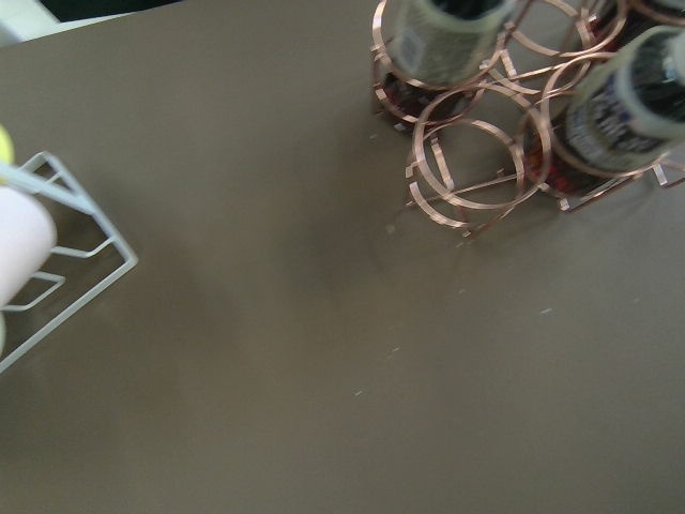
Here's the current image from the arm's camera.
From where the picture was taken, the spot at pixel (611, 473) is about 397 mm away.
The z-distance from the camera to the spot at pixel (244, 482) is 404 mm.
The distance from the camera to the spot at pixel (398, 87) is 378 mm.
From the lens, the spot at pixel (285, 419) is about 410 mm away.
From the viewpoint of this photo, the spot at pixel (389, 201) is 432 mm away.
